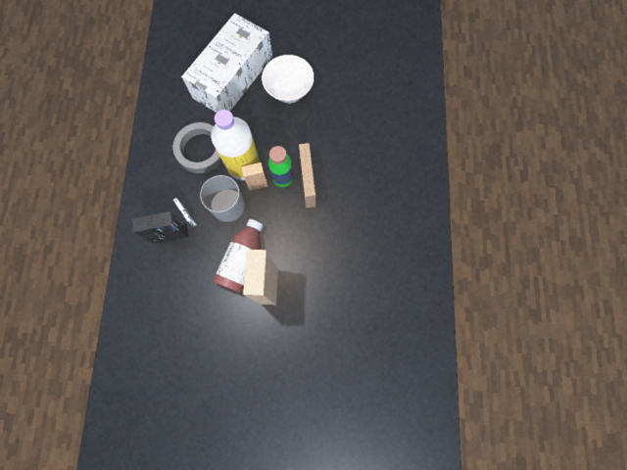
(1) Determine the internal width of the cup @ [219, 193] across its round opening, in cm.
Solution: 7
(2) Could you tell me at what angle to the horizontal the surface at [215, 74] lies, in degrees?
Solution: 0
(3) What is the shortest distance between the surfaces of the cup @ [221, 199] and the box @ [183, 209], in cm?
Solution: 4
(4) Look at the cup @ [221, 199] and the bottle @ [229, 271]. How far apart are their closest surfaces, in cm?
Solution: 3
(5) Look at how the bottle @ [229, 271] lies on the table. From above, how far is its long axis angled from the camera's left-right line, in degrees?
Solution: 68
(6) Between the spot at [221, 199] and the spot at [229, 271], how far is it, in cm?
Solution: 17
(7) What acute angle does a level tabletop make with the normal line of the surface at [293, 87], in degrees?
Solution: 90
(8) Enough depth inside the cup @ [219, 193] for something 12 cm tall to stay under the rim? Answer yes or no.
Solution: No.
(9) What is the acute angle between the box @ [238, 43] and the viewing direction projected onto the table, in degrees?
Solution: 35
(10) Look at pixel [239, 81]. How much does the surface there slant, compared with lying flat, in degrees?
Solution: 90
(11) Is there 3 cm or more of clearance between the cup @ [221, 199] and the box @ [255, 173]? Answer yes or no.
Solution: No.
